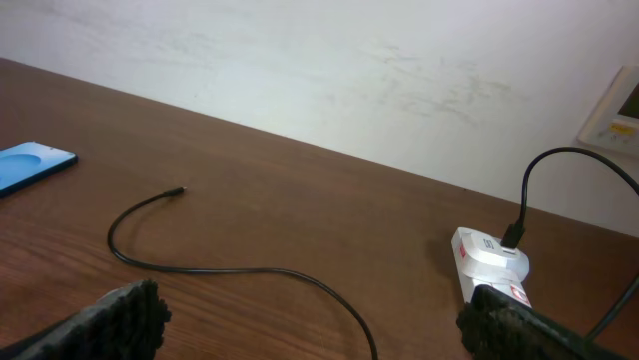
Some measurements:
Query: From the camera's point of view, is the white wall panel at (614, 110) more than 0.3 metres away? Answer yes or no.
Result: Yes.
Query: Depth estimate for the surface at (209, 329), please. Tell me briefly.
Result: Its depth is about 0.263 metres.
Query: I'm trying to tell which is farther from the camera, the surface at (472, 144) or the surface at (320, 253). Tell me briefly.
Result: The surface at (472, 144) sits farther back.
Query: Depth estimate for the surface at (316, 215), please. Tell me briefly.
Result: Maybe 0.435 metres.
